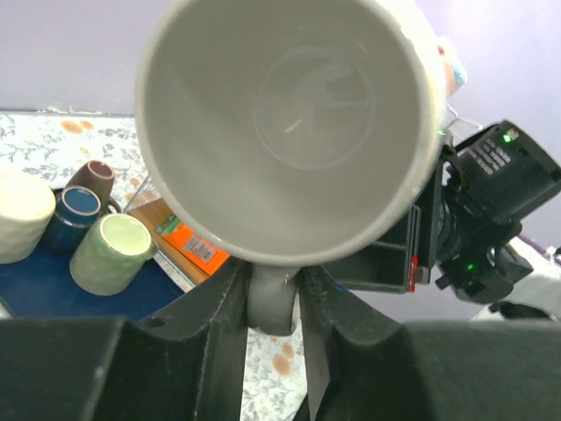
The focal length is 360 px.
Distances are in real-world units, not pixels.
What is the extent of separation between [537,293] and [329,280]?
38.6 cm

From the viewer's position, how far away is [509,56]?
0.62 meters

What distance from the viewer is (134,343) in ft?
0.13

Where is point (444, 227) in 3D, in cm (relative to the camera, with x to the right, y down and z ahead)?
(11.2, 1.1, 24.6)

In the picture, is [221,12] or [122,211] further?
[122,211]

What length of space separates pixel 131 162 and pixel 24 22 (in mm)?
287

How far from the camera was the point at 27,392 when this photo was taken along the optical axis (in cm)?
3.0

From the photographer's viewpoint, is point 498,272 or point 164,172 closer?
point 164,172

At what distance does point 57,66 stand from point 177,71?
2.319ft

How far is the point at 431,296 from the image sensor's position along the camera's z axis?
31.41 inches

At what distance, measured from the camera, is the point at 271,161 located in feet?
0.42

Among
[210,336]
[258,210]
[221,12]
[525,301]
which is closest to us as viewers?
[210,336]

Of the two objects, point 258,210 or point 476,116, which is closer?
point 258,210

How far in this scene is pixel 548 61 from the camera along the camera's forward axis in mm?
603

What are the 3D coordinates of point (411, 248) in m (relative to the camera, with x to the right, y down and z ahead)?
(0.072, 0.021, 0.198)

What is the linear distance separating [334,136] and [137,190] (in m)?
0.65

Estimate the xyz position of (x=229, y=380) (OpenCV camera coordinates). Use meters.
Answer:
(-0.013, 0.042, 0.088)

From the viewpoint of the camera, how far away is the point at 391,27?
8.0 cm

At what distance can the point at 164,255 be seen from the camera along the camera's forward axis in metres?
0.63

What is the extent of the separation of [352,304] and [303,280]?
0.096 feet

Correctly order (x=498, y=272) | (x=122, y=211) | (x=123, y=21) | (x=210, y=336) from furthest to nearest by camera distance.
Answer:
(x=123, y=21) > (x=122, y=211) > (x=498, y=272) > (x=210, y=336)

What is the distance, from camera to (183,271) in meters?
0.62

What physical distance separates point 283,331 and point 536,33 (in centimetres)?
72.3
